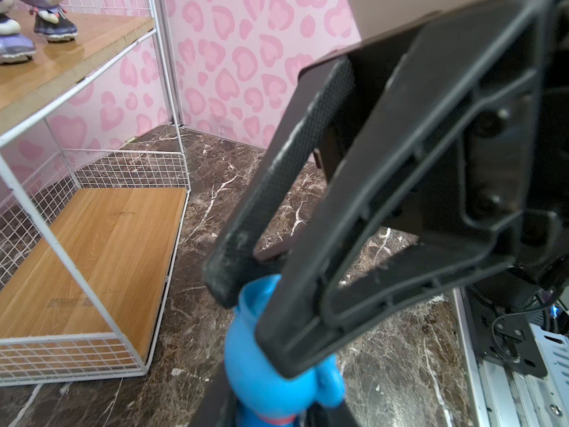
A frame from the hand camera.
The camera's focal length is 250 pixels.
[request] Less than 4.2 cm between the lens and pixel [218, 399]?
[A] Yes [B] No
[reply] B
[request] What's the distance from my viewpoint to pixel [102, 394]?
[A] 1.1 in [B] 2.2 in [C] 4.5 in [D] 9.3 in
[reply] D
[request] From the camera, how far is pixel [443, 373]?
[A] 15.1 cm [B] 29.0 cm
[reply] B
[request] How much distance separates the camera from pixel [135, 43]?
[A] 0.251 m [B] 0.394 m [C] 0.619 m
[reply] A
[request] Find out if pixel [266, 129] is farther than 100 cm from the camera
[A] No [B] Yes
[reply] A
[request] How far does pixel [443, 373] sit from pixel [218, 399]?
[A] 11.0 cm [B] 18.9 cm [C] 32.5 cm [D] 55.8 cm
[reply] C
